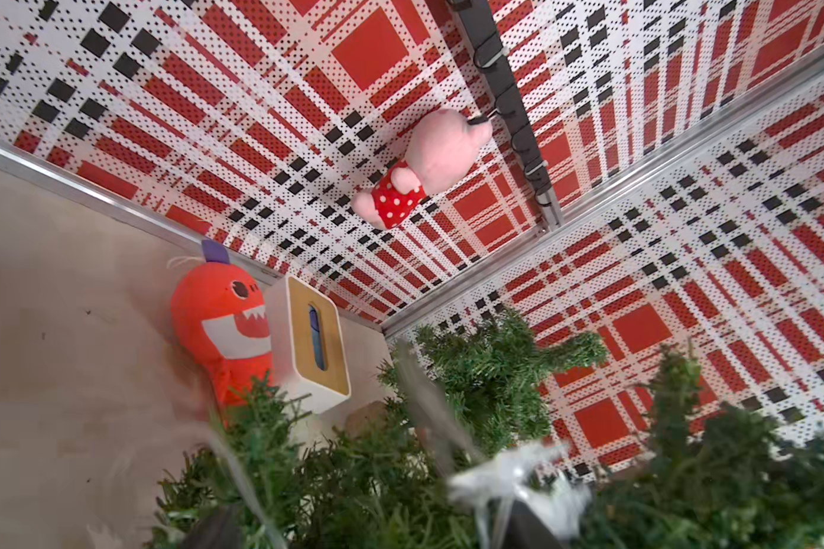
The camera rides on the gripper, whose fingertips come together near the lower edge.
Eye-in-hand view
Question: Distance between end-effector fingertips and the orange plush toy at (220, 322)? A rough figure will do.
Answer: 36 cm

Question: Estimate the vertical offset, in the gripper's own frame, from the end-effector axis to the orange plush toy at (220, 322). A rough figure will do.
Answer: 13 cm down

